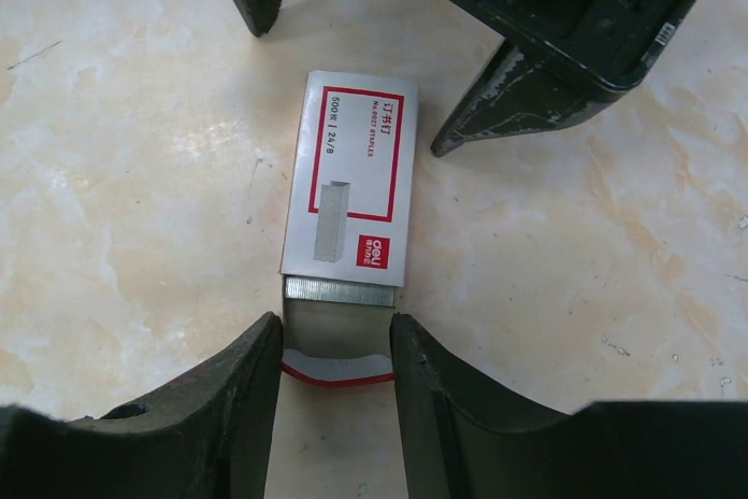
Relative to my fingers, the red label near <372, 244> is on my right.
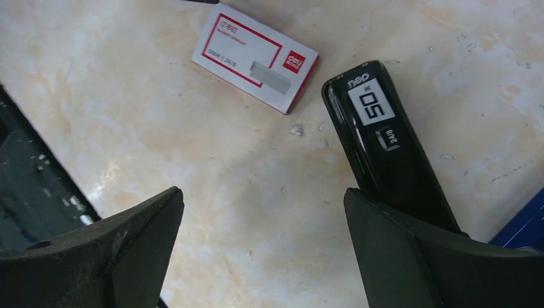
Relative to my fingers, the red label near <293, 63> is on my right.
